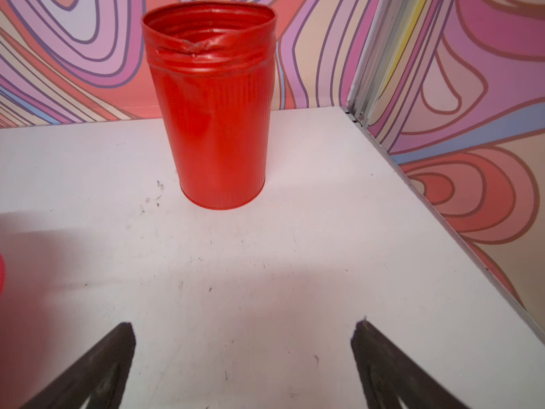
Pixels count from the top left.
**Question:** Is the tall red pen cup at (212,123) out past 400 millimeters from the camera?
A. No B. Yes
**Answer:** A

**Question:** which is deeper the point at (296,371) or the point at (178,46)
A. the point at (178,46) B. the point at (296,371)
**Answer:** B

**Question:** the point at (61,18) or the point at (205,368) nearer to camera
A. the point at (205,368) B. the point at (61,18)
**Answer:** A

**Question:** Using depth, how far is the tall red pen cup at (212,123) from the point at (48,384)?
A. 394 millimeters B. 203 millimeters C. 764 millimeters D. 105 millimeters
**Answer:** B

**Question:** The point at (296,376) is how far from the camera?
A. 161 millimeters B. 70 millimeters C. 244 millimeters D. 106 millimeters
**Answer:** A

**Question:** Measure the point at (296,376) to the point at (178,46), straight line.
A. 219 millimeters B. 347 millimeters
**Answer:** A

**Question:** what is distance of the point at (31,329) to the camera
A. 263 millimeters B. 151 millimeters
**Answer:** B

